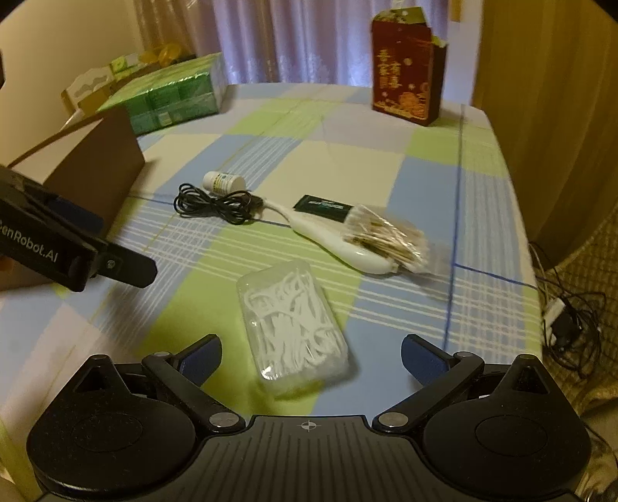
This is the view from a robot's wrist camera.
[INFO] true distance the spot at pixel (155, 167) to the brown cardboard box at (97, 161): 12.4 cm
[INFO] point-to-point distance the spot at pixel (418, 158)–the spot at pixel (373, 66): 19.1 cm
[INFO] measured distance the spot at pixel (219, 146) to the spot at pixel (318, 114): 17.5 cm
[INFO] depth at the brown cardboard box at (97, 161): 26.9 cm
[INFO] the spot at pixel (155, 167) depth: 38.8 cm
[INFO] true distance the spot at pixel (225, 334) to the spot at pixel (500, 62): 65.2 cm
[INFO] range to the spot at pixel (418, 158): 33.7 cm
